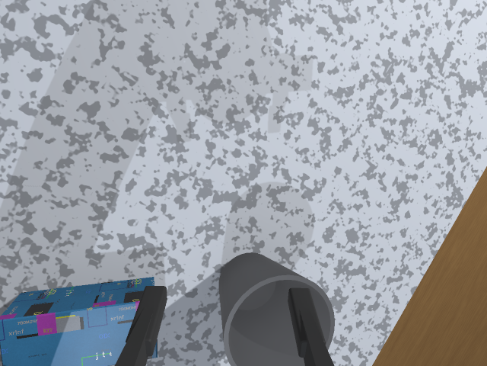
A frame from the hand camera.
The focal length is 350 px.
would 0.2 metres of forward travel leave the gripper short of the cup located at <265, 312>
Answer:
No
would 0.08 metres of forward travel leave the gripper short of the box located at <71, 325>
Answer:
No
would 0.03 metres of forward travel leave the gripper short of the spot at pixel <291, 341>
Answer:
Yes
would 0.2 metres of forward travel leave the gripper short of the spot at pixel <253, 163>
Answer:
No
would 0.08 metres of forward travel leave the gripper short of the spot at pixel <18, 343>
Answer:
No
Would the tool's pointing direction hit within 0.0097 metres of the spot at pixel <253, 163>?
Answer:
No
